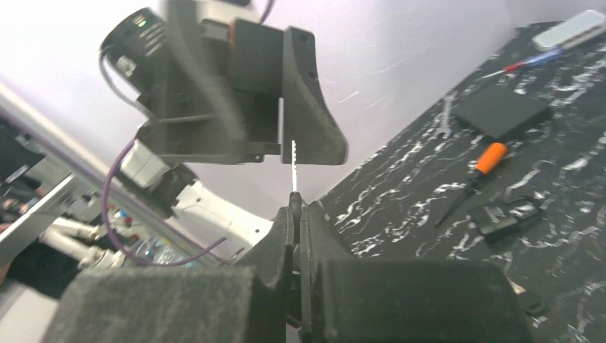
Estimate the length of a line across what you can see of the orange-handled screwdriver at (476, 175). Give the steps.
True size ≈ 18.1 cm
Opposite edges: (435, 225), (503, 143)
Size in pixels = √((503 − 435)² + (225 − 143)²) = 107 px
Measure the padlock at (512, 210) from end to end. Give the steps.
True size ≈ 9.3 cm
Opposite edges: (477, 227), (536, 199)
Size in pixels = √((536 − 477)² + (227 − 199)²) = 65 px
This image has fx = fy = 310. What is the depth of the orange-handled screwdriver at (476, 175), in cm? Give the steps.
Distance from the camera = focal length × true size ÷ size in pixels = 310 × 18.1 ÷ 107 = 52.4 cm
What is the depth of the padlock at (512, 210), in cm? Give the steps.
Distance from the camera = focal length × true size ÷ size in pixels = 310 × 9.3 ÷ 65 = 44.4 cm
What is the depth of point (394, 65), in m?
0.780
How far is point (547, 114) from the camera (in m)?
0.527
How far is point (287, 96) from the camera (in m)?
0.219
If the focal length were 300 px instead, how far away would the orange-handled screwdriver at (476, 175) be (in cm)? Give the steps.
Distance from the camera = focal length × true size ÷ size in pixels = 300 × 18.1 ÷ 107 = 50.7 cm
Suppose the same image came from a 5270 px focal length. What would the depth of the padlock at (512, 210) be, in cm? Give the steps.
Distance from the camera = focal length × true size ÷ size in pixels = 5270 × 9.3 ÷ 65 = 754.0 cm
